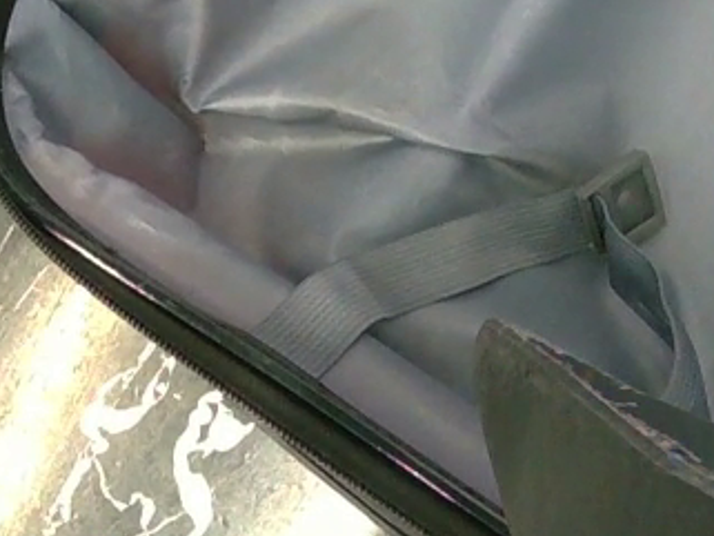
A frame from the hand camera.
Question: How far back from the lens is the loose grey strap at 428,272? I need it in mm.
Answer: That's 288mm.

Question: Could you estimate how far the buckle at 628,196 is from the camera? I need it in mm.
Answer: Somewhere near 308mm.

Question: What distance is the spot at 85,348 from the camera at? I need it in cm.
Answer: The spot at 85,348 sits about 34.3cm away.

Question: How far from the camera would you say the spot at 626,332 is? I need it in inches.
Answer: Roughly 11.6in from the viewpoint.

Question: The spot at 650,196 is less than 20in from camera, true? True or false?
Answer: true

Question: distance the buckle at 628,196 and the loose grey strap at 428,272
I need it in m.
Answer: About 0.076m.

